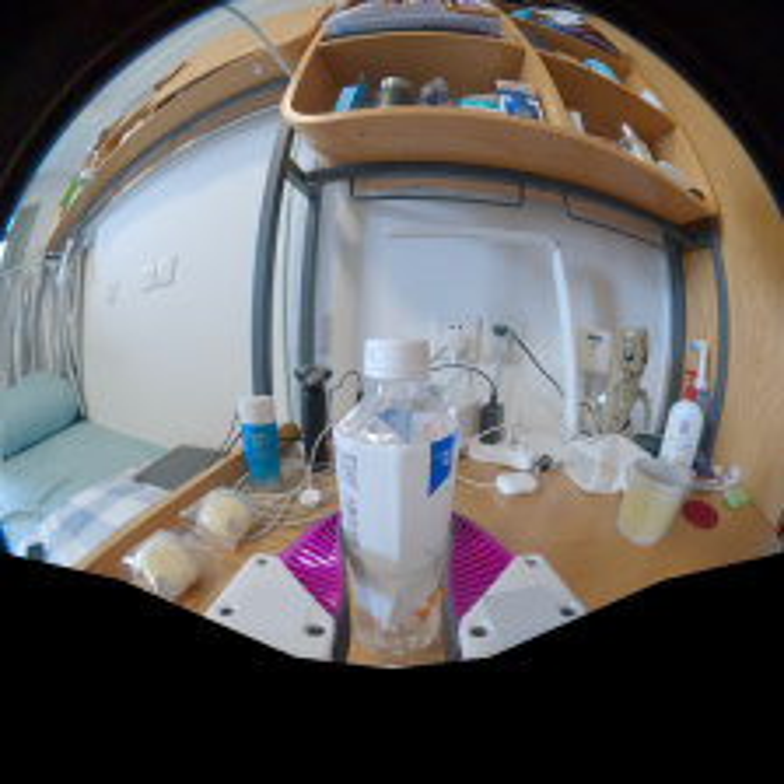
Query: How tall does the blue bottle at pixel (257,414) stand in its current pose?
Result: 12.5 cm.
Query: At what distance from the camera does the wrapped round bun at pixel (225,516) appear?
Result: 24.9 cm.
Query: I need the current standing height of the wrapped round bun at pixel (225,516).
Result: 4.9 cm.
